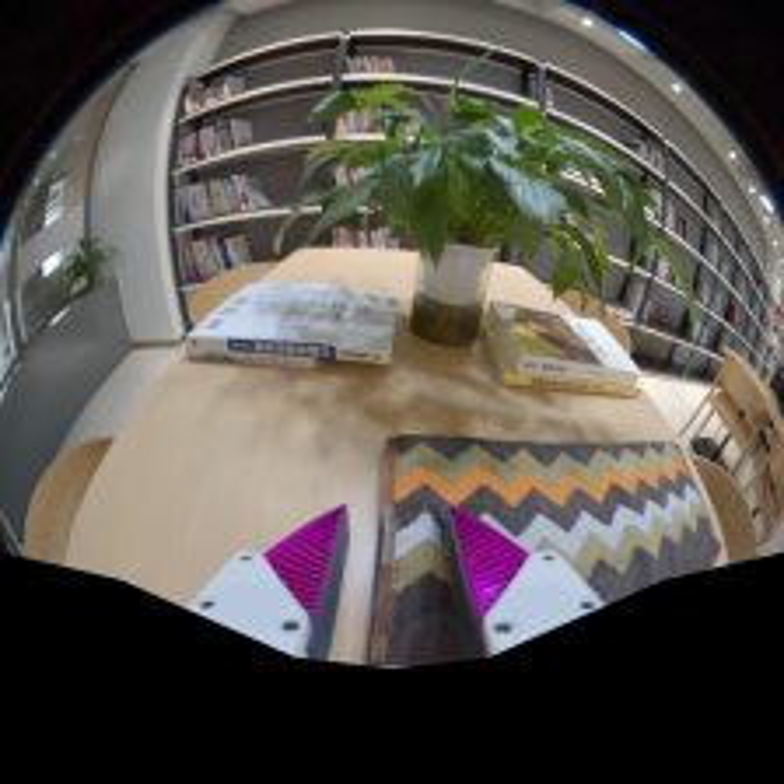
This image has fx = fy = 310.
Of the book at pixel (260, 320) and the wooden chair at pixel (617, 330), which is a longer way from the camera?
wooden chair
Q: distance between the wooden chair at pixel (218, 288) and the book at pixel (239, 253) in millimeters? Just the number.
1362
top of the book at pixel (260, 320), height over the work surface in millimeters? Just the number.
39
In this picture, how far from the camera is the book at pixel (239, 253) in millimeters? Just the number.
1655
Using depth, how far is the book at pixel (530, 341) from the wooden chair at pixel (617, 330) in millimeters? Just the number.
496
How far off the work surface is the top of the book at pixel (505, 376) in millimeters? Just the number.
16
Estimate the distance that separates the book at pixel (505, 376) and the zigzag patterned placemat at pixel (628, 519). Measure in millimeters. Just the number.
205
